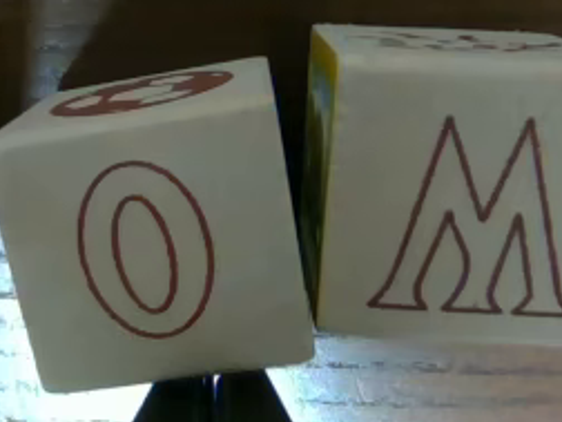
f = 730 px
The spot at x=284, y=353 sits 8 cm from the camera.
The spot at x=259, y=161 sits 7 cm from the camera.
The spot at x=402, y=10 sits 10 cm from the camera.
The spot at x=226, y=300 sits 7 cm from the camera.
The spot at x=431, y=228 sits 7 cm from the camera.
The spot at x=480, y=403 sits 11 cm from the camera.
